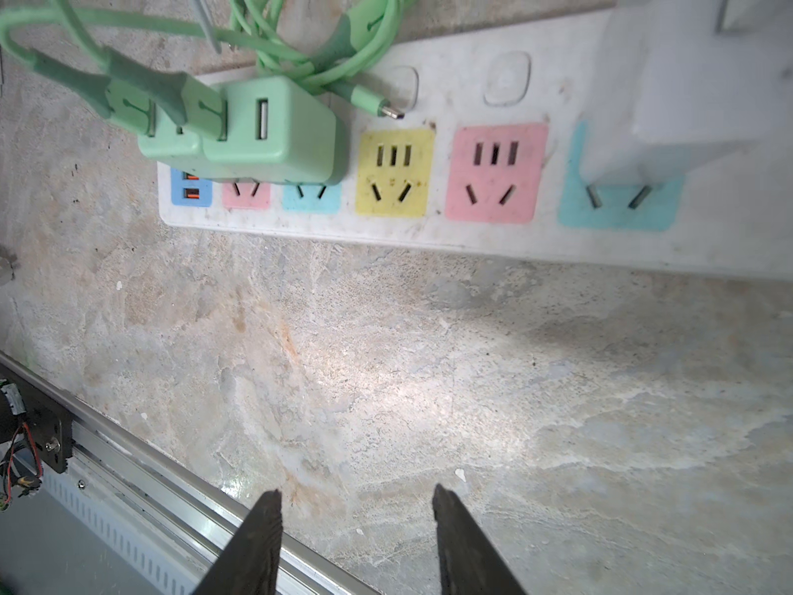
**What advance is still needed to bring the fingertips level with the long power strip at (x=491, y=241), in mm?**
Still 72 millimetres.

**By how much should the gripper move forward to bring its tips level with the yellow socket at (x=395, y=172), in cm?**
9.8 centimetres ahead.

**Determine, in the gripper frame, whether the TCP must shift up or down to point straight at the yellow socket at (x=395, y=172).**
In the gripper frame, pointing straight at the yellow socket at (x=395, y=172) requires the gripper to move up.

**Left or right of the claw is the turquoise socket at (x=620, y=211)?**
Right.

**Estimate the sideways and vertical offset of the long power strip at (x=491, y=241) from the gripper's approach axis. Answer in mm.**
To center the long power strip at (x=491, y=241) on the tool axis, the gripper moves 57 millimetres right and 53 millimetres up.

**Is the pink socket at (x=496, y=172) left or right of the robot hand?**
right

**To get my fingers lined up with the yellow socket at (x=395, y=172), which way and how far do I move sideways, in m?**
0.019 metres right to line up with the yellow socket at (x=395, y=172).

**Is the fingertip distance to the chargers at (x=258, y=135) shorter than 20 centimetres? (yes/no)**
Yes

